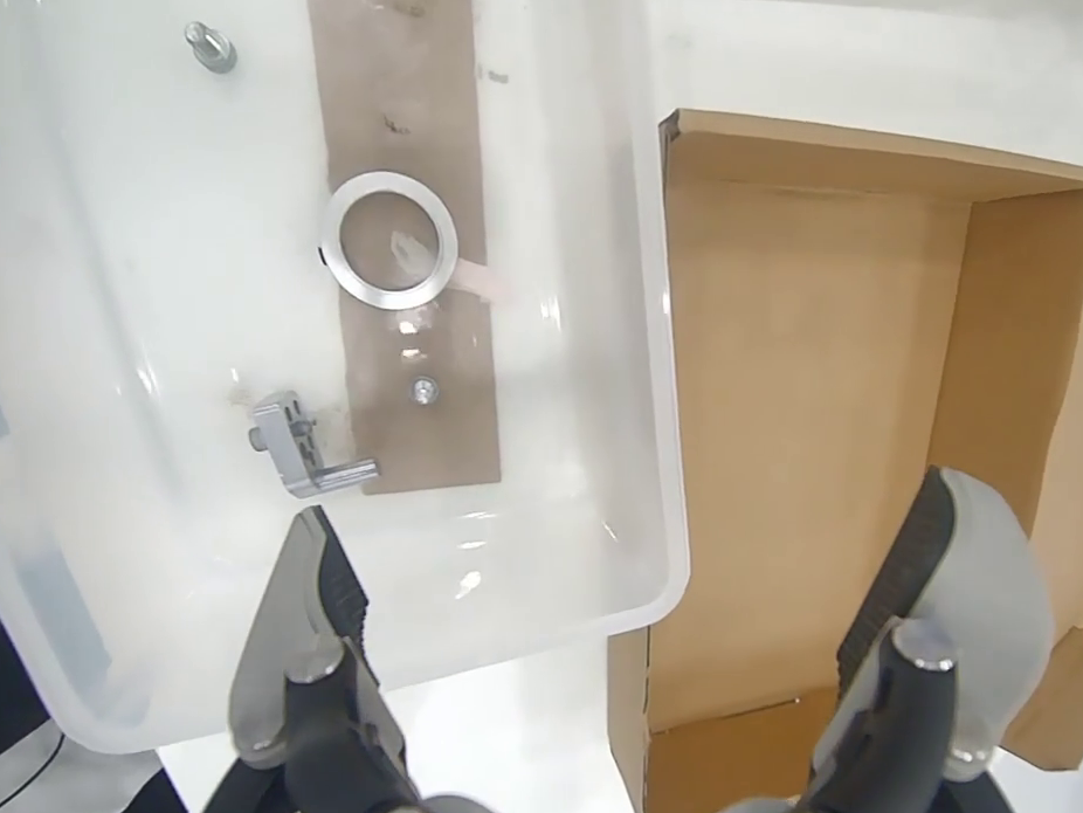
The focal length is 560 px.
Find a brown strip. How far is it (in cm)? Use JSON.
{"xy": [398, 108], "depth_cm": 20.5}
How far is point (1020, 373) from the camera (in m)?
0.286
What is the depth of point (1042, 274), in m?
0.269
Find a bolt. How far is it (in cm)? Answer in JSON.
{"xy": [207, 46], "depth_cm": 17.0}
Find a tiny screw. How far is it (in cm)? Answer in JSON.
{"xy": [423, 392], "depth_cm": 24.1}
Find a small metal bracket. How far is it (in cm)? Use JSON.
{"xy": [294, 448], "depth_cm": 21.1}
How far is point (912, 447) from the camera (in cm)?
33.2
